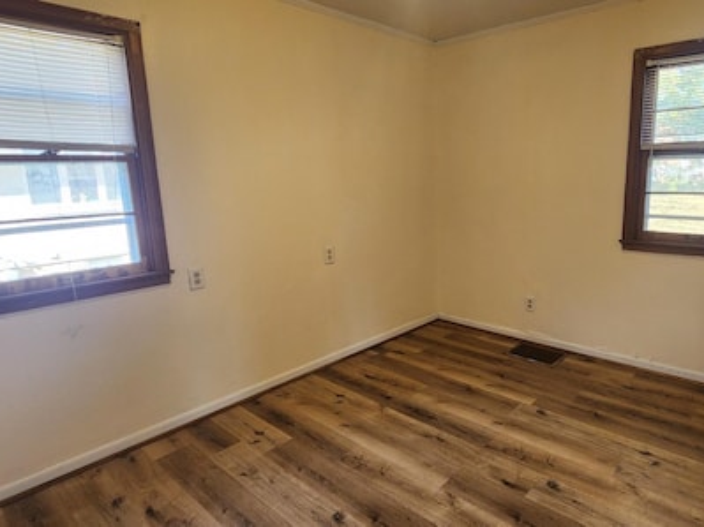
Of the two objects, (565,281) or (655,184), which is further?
(565,281)

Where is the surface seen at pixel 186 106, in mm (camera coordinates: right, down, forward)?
(-850, -832, 2587)

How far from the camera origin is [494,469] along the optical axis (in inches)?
82.6

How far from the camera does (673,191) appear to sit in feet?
8.57

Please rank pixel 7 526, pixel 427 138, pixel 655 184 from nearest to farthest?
pixel 7 526 < pixel 655 184 < pixel 427 138

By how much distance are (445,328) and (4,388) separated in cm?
295

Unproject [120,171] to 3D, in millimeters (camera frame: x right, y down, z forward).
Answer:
(-1112, -453, 2465)

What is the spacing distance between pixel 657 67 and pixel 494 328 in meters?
2.29

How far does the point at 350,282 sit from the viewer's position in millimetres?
3547

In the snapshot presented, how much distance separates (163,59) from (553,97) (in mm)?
2470

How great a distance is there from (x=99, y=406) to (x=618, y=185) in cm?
329

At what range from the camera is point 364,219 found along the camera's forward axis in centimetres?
357

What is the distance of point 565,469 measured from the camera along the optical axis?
2.03 meters

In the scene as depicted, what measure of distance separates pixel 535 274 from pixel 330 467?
2.16 m

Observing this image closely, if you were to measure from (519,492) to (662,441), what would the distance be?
900 millimetres

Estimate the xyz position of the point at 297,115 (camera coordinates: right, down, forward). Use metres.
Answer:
(-0.33, -0.96, 3.06)

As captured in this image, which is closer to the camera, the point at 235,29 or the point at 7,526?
the point at 7,526

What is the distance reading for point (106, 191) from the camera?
8.03 ft

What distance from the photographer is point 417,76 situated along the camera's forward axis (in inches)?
147

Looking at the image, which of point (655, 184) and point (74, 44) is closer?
point (74, 44)

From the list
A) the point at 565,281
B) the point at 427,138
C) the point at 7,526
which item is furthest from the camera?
the point at 427,138

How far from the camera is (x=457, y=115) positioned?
3.76 m

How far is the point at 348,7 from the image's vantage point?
3.07 m
